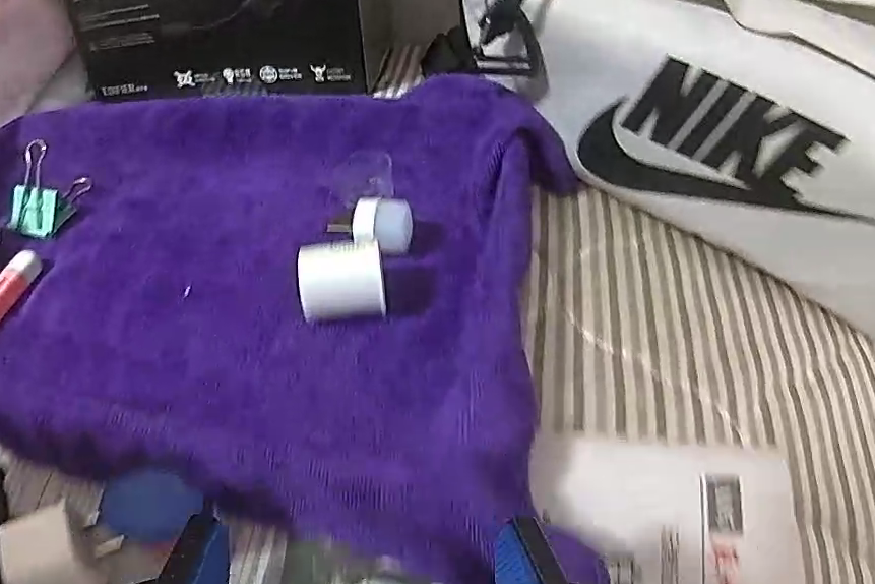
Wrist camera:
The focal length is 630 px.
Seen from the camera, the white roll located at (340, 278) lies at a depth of 232 mm.
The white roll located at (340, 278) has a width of 32 mm.
